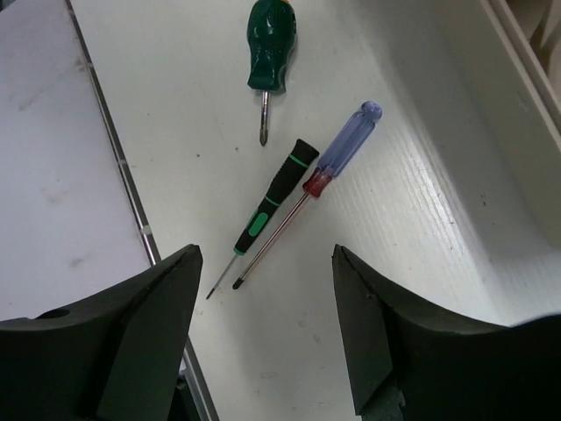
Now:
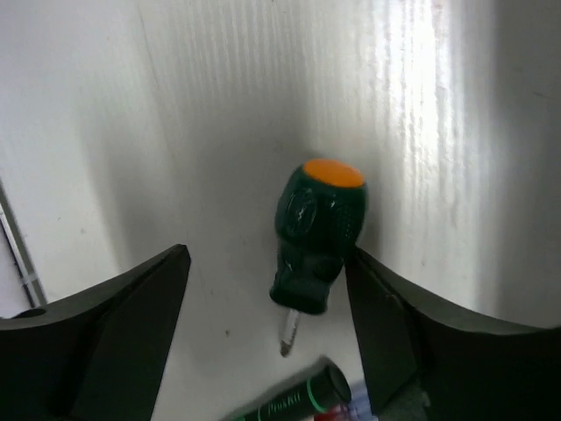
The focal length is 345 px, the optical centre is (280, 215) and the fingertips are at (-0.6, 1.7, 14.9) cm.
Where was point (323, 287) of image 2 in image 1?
[279, 67]
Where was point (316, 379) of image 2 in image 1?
[294, 149]
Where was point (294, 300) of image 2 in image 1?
[263, 82]
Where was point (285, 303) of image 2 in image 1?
[257, 87]
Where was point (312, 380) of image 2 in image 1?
[292, 152]
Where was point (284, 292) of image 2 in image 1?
[256, 78]
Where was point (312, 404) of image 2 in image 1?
[298, 164]
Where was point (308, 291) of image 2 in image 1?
[270, 73]
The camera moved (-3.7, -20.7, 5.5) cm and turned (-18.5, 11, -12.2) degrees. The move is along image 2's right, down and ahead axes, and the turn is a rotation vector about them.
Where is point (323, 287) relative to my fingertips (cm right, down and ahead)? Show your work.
Same point in image 1: (279, 67)
Lens distortion: small
With the camera's turn undone = (279, 67) rotated by (18.5, -11, 12.2) degrees = (257, -99)
Shift in y = -99 - 287 = -386 px
Pixels from centre = -99 - 215 = -314 px
Depth = (focal length * move down - pixels from centre * move ahead) / shift = (345 * (-20.7) - (-314) * 5.5) / (-386) = (-7141.5 - (-1727)) / (-386) = -5414.5 / (-386) = 14.0 cm
Right of the camera = (x - centre x) * depth / focal length = (323 - 280) * 14.0 / 345 = 1.7 cm
Down from the camera = (y - centre y) * depth / focal length = (287 - 215) * 14.0 / 345 = 2.9 cm
Offset = (right, down, depth) - fingertips = (1.7, 2.9, 14.0) - (-0.6, 1.7, 14.9) = (2.3, 1.2, -0.9) cm
If I closed now, would that point be between the fingertips? maybe
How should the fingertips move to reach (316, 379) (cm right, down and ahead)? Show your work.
Same point in image 1: (294, 149)
Lens distortion: small
With the camera's turn undone = (294, 149) rotated by (18.5, -11, 12.2) degrees = (253, 19)
Shift in y = 19 - 379 = -360 px
Pixels from centre = 19 - 215 = -196 px
Depth = (focal length * move down - pixels from centre * move ahead) / shift = (345 * (-20.7) - (-196) * 5.5) / (-360) = (-7141.5 - (-1078)) / (-360) = -6063.5 / (-360) = 16.8 cm
Right of the camera = (x - centre x) * depth / focal length = (316 - 280) * 16.8 / 345 = 1.8 cm
Down from the camera = (y - centre y) * depth / focal length = (379 - 215) * 16.8 / 345 = 8.0 cm
Offset = (right, down, depth) - fingertips = (1.8, 8.0, 16.8) - (-0.6, 1.7, 14.9) = (2.4, 6.3, 1.9) cm
If I closed now, would that point be between the fingertips? no
